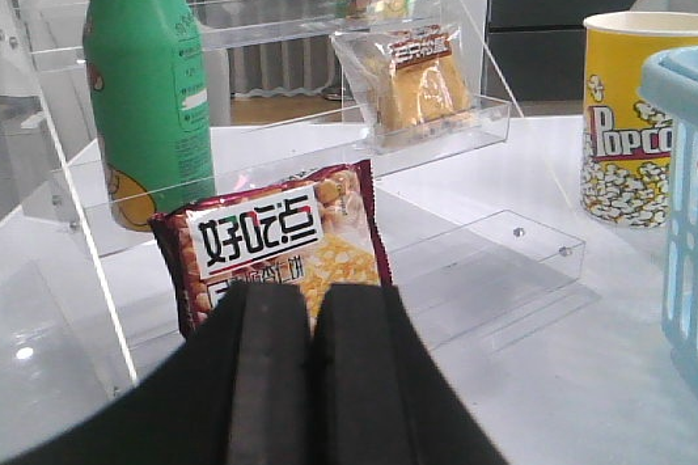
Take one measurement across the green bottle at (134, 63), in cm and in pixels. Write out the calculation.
Actual size ~ 6.5 cm
Opposite edges: (87, 70), (204, 54)
Size in the image = sqrt((204 - 87)**2 + (70 - 54)**2) = 118 px
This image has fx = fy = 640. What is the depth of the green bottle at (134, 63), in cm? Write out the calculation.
Distance = focal length * actual size / size in the image = 640 * 6.5 / 118 = 35.3 cm
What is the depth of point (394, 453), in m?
0.072
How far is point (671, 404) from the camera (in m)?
0.374
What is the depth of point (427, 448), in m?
0.074
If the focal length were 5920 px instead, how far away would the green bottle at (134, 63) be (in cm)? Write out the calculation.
Distance = focal length * actual size / size in the image = 5920 * 6.5 / 118 = 326.1 cm
